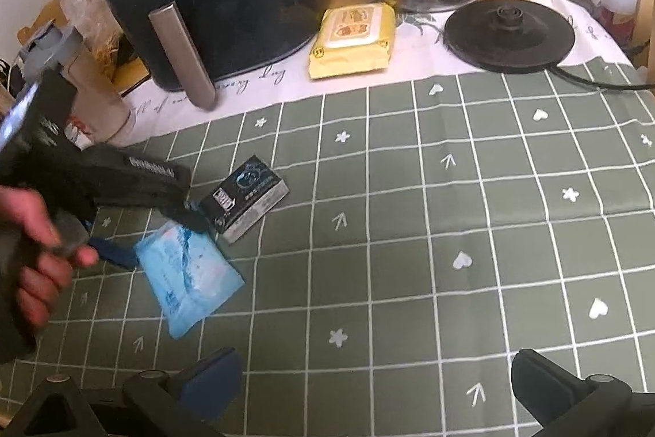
Prompt: Suppose the image is rotated so its left edge becomes the top edge. Would the blue pack at pixel column 190, row 275 be below or above the yellow wipes pack at pixel column 352, row 42?
Response: Above

Prompt: Scanning the photo from top to bottom, do you reach the blue pack at pixel column 190, row 275 after the yellow wipes pack at pixel column 352, row 42?
Response: Yes

Prompt: If a cursor that belongs on the blue pack at pixel column 190, row 275 sat on the yellow wipes pack at pixel column 352, row 42 instead, which way would it be off, left or right?
Response: Right

